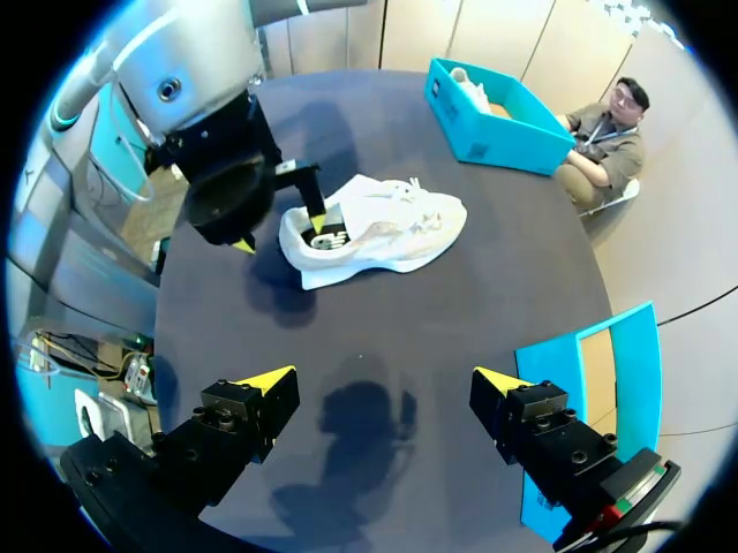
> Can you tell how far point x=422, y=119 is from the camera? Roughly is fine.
53 centimetres.
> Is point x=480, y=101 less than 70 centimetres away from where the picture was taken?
Yep.
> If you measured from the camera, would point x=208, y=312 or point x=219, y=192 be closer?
Point x=219, y=192.
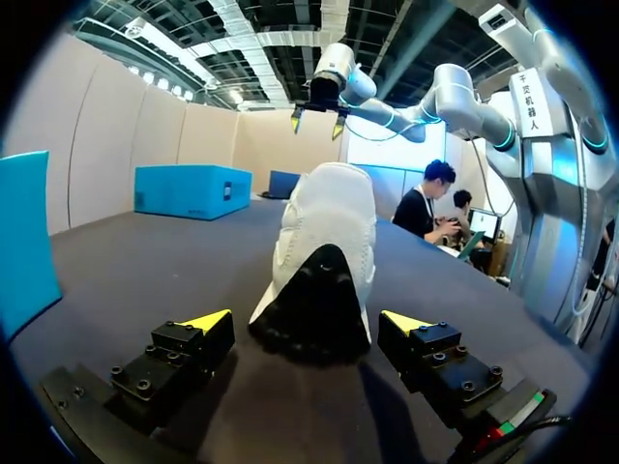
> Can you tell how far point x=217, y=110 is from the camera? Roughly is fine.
221 centimetres.
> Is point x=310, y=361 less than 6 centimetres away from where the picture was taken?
Nope.
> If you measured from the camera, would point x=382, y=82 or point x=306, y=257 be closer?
Point x=306, y=257.
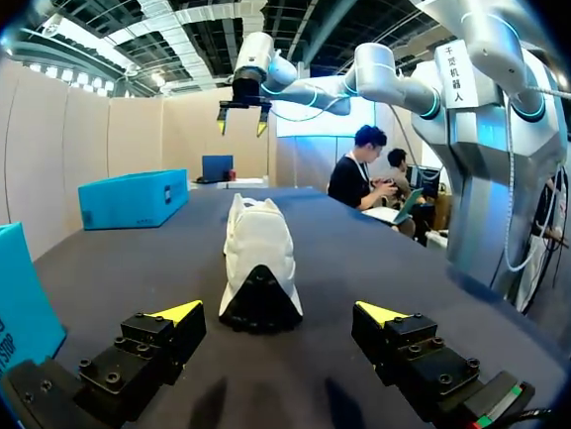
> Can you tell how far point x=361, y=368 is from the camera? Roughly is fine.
14 centimetres.
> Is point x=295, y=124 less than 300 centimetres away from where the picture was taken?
Yep.
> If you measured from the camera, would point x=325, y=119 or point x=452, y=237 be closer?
Point x=452, y=237.
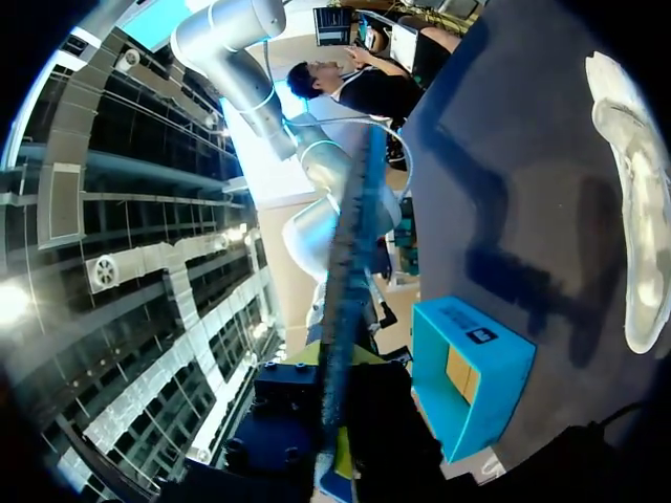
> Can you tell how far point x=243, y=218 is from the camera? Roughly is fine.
738 centimetres.
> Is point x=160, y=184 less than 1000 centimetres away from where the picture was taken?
Yep.
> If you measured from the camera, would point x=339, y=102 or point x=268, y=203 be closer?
Point x=339, y=102.
